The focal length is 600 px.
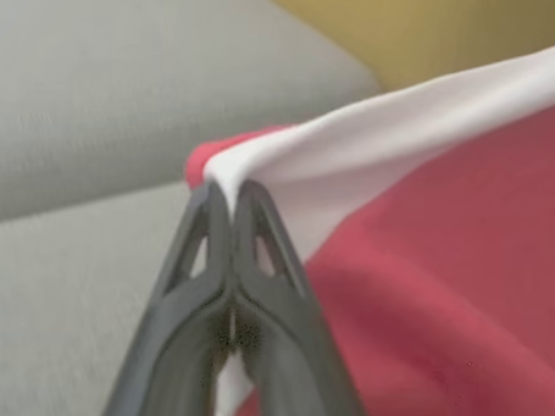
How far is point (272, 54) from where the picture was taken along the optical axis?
2.241 ft

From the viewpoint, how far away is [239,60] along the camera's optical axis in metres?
0.66

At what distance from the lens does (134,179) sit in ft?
1.84

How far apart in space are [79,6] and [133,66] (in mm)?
189

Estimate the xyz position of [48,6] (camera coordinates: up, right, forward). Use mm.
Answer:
(265, -302, 743)

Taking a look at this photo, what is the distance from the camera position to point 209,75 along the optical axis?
62.6 centimetres

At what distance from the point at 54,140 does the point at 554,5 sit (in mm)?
537

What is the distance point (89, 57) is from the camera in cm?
62.3

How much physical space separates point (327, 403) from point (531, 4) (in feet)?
2.17

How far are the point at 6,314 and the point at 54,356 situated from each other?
0.05 m

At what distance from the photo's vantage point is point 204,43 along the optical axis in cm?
67.4

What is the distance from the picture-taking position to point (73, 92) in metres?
0.58

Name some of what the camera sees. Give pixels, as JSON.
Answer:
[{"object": "garment", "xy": [548, 268]}]

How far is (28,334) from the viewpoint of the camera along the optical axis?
1.005 ft

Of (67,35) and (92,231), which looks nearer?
(92,231)

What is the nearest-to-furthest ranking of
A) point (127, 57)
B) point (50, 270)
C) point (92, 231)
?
point (50, 270)
point (92, 231)
point (127, 57)

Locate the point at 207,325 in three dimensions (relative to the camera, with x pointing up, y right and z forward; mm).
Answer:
(-15, -9, 77)

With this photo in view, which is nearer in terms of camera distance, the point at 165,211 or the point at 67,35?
the point at 165,211
